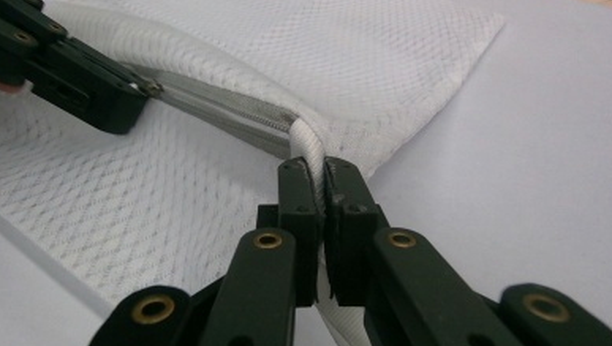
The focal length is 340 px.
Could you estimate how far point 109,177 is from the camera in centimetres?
16.4

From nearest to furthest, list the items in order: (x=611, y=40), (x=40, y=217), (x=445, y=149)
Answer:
1. (x=40, y=217)
2. (x=445, y=149)
3. (x=611, y=40)

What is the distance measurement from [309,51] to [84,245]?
19.4 cm

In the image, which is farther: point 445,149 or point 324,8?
point 324,8

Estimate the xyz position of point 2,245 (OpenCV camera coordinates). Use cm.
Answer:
(-13.7, 3.3, 14.9)

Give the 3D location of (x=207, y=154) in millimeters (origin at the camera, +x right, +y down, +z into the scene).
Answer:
(-46, -9, 159)

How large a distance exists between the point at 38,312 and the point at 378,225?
14.2cm

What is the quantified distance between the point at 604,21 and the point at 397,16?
0.174 meters

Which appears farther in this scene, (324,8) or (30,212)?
(324,8)

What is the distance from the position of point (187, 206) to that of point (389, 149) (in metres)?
0.110

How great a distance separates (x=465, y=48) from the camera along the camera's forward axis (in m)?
0.265

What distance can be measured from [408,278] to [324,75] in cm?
19.7

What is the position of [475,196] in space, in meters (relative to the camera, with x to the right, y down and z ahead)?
(0.085, 0.012, 0.175)

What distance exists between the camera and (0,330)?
12.8 centimetres

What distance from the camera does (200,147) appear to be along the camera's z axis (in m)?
0.160

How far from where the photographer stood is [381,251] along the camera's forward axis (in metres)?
0.069

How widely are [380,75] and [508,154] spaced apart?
9.5 centimetres

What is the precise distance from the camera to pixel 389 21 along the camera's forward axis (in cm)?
28.9

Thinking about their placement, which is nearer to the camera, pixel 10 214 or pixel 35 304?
pixel 35 304

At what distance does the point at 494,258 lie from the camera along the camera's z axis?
0.153 m

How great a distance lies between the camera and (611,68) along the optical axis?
9.96 inches

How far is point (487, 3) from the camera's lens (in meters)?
0.316

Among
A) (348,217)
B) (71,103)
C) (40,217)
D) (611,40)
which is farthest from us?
(611,40)
